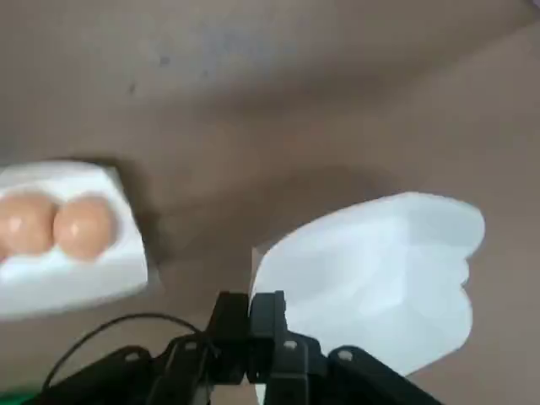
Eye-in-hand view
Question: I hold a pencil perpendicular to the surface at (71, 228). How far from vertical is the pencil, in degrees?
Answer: 20 degrees

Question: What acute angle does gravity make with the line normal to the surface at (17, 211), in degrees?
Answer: 32 degrees

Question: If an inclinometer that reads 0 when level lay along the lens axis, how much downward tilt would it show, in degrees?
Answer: 67 degrees

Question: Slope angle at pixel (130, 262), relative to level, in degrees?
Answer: 23 degrees

